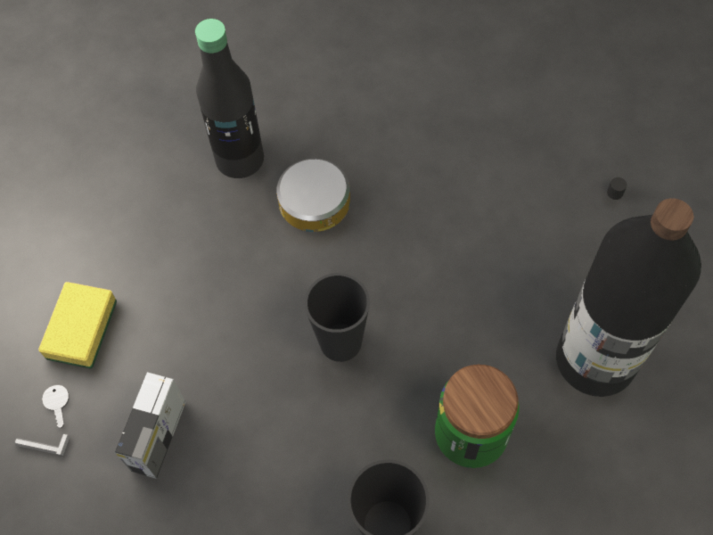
> For this image, determine the depth of the cap at 617,188. Give it in mm.
1123mm
> please estimate depth for the can at 314,194
Give it in mm.
1110mm
> how far apart the box at 151,425 and the cap at 617,188
Give it in mm.
591mm
> Point 370,40 — depth (mm)?
1256mm
> Roughly how far is point 4,160 from the sponge at 77,325 in the actual scene (mm)?
268mm
> Relative to the camera, is the box at 151,425 nearer than point 551,138?
yes
